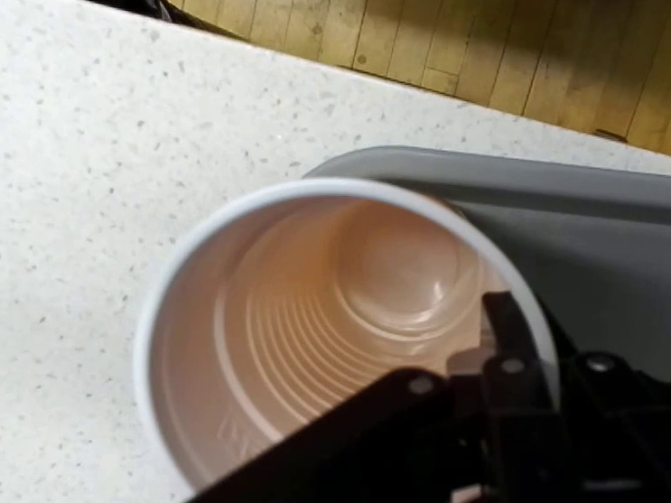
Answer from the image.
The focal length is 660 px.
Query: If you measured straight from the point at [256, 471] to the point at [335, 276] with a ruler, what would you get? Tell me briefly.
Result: 14.0 cm or so.
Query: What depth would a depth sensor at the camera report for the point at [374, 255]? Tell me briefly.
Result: Estimated at 24.1 cm.
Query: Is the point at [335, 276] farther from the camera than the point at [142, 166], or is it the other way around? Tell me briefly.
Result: the point at [142, 166]
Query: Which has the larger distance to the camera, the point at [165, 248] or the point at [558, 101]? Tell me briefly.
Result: I think the point at [558, 101].
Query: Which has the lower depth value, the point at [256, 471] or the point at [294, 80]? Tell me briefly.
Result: The point at [256, 471] is closest.
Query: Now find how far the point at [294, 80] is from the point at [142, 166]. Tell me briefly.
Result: Straight line: 7.3 cm.
